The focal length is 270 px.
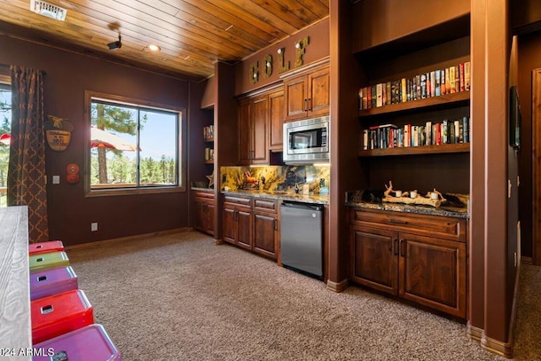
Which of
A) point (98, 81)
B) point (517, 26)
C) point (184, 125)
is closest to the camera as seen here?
point (517, 26)

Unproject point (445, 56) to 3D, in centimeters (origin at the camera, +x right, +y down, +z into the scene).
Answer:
(170, -121, 258)

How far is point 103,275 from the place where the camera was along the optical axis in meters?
3.12

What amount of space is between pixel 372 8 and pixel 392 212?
200cm

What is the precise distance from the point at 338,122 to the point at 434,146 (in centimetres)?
89

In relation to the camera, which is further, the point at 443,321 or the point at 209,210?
the point at 209,210

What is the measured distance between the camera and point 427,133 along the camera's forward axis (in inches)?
97.8

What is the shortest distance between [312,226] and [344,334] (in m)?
1.18

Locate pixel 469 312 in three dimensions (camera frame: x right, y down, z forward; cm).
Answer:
(147, 98, 197)

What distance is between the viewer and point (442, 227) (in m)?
2.13

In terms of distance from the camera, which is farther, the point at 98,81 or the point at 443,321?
the point at 98,81

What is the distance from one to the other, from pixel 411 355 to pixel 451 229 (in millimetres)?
975

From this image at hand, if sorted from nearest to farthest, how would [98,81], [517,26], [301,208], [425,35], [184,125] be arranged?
[517,26] → [425,35] → [301,208] → [98,81] → [184,125]

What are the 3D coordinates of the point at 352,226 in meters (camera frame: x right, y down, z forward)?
(0.84, 0.47, 2.73)

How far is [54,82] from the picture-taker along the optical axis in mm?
3900

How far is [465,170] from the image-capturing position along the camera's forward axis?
2503 millimetres

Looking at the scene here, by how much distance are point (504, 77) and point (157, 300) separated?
3.24 m

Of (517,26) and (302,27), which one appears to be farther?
(302,27)

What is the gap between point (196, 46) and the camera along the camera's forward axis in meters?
3.91

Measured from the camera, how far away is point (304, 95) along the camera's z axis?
3.31 m

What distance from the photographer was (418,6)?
2334 mm

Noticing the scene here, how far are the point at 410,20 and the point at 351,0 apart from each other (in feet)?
2.28

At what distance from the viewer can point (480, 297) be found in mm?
1887
